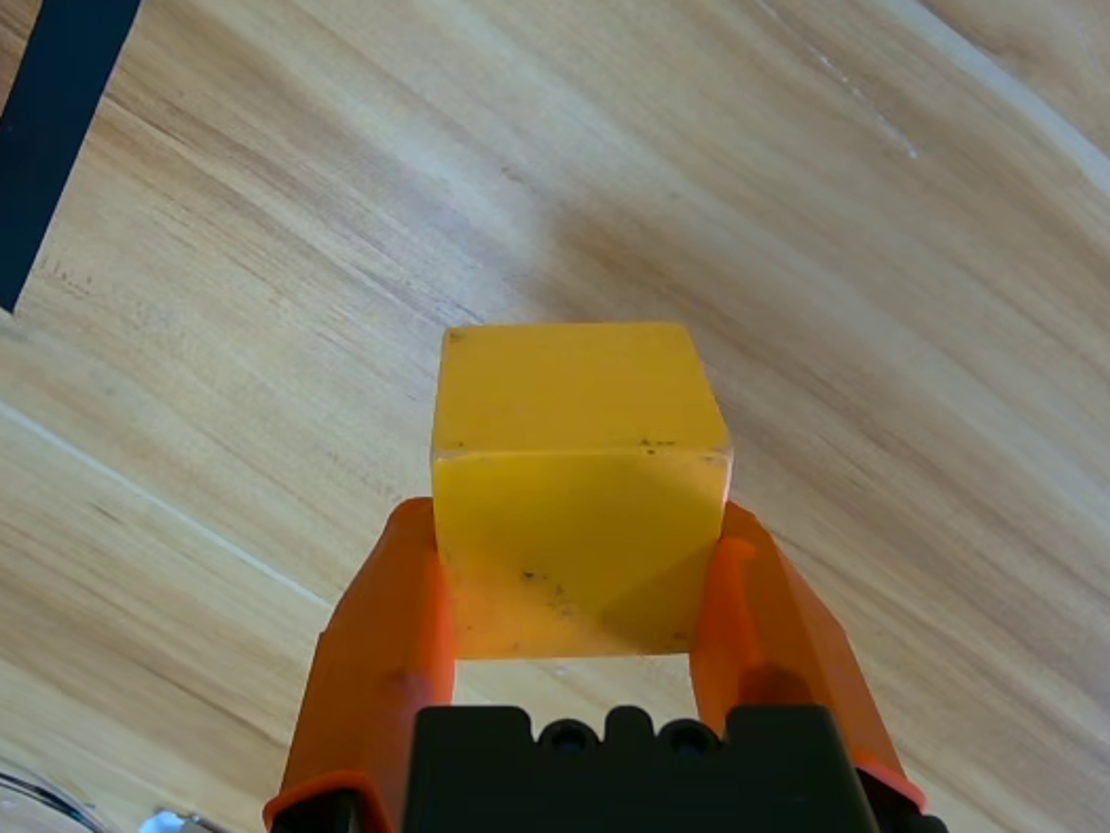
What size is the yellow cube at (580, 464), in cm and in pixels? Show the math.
True size: about 5.5 cm
Edges: (578, 326), (585, 656)
Size in the image = sqrt((585 - 578)^2 + (656 - 326)^2) = 330 px
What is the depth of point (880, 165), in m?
0.19
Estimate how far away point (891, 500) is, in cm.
22.7
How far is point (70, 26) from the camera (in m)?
0.20
